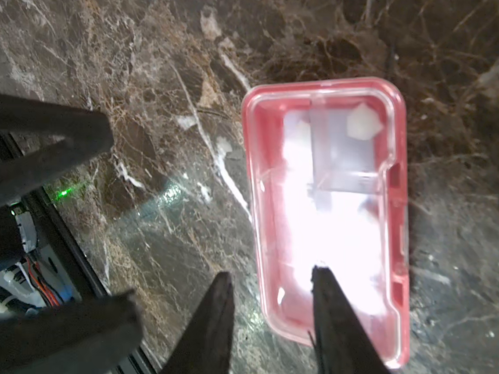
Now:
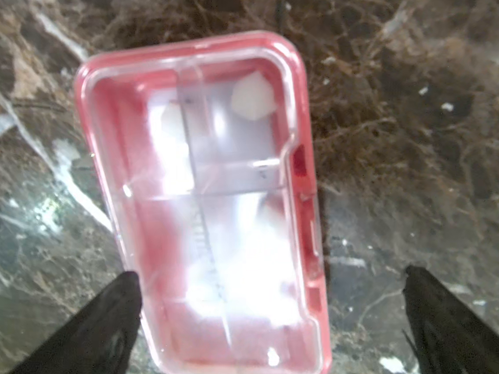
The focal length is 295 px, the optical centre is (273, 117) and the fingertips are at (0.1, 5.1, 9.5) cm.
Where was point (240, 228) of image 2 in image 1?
[342, 219]
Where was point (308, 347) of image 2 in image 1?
[388, 333]
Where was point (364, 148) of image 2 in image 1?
[455, 177]
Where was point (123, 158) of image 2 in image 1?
[263, 155]
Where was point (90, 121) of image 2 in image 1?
[250, 127]
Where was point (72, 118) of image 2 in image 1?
[231, 123]
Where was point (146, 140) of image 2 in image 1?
[281, 144]
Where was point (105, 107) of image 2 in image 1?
[259, 119]
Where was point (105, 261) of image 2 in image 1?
[236, 229]
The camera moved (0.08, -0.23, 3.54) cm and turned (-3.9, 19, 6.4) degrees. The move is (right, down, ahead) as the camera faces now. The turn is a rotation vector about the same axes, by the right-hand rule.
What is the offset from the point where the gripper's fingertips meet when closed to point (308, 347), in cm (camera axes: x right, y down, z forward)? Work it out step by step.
In image 1: (388, 333)
Lens distortion: small
Corrected for the turn = (388, 333) rotated by (3.9, -19, -6.4) degrees = (302, 282)
Shift in y = 282 − 347 = -65 px
Pixels from centre = 282 − 117 = 165 px
Depth = (focal length × move down − pixels from centre × move ahead) / shift = (295 × (-0.23) − 165 × 3.54) / (-65) = (-67.85 − 584.1) / (-65) = -651.95 / (-65) = 10.0 cm
Right of the camera ≈ 1.2 cm
Down from the camera ≈ 7.3 cm
Offset = (right, down, depth) − fingertips = (1.2, 7.3, 10.0) − (0.1, 5.1, 9.5) = (1.1, 2.2, 0.5) cm
Would closing now pinch that exact spot? no
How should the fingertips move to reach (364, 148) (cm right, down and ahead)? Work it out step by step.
In image 1: (455, 177)
Lens distortion: small
Corrected for the turn = (455, 177) rotated by (3.9, -19, -6.4) degrees = (342, 137)
Shift in x = 342 − 364 = -22 px
Pixels from centre = 342 − 273 = 69 px
Depth = (focal length × move right − pixels from centre × move ahead) / shift = (295 × 0.08 − 69 × 3.54) / (-22) = (23.6 − 244.26) / (-22) = -220.66 / (-22) = 10.0 cm
Right of the camera = (x − centre x) × depth / focal length = (364 − 273) × 10.0 / 295 = 3.1 cm
Down from the camera = (y − centre y) × depth / focal length = (148 − 117) × 10.0 / 295 = 1.1 cm
Offset = (right, down, depth) − fingertips = (3.1, 1.1, 10.0) − (0.1, 5.1, 9.5) = (3.0, -4.0, 0.5) cm
Would closing now pinch that exact spot? no
